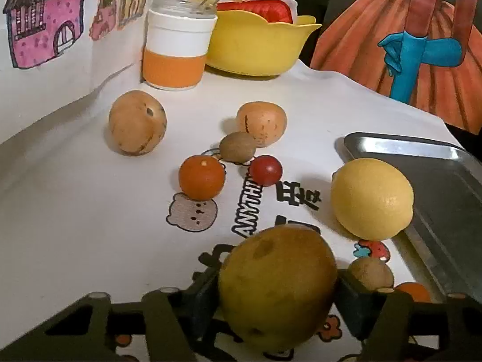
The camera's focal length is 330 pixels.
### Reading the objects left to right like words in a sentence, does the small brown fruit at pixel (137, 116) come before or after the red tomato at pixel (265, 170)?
before

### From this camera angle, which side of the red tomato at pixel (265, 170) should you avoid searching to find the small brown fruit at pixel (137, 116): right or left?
right

